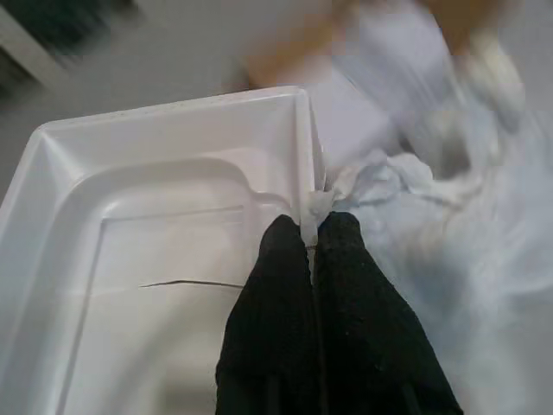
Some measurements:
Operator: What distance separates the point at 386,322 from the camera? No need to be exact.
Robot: I'd estimate 6 centimeters.
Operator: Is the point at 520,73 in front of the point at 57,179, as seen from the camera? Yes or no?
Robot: no
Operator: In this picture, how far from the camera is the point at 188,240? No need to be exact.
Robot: 13 centimeters from the camera.
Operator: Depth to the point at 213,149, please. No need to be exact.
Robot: 13 centimeters.
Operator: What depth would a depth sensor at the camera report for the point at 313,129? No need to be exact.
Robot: 12 centimeters or so.
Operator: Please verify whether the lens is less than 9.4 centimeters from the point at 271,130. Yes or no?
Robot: no
